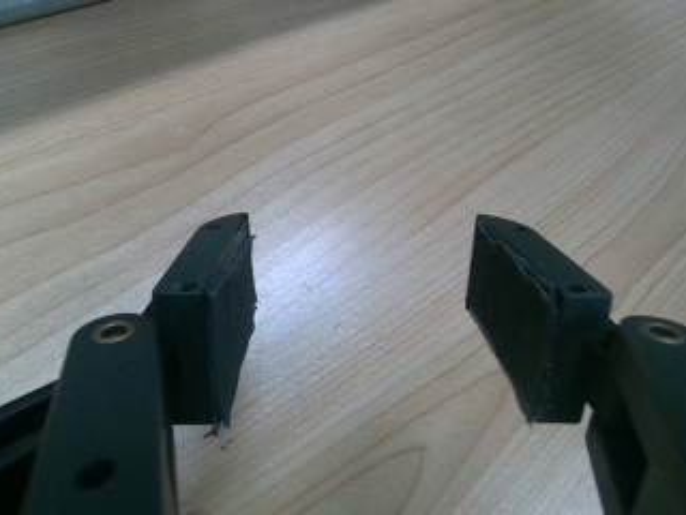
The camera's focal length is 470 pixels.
Query: How much is the distance from the spot at (423, 466) to the spot at (41, 361) in centimetres?
Result: 10.7 centimetres
Query: Q: distance between the spot at (281, 361) and the spot at (485, 59) in centimetres?
Result: 17.3 centimetres
Query: What is the distance between the camera and the spot at (118, 262) in centimetres?
Result: 13.5 centimetres
Query: How far away does the spot at (434, 389) sit from the point where this was shot in centimetres?
Result: 14.1 centimetres
Query: Pick the nearer of the spot at (41, 361) and the spot at (485, 59).
Result: The spot at (41, 361)
Query: What distance is the spot at (24, 196) from the camera at in centimetres?
Result: 13.8 centimetres
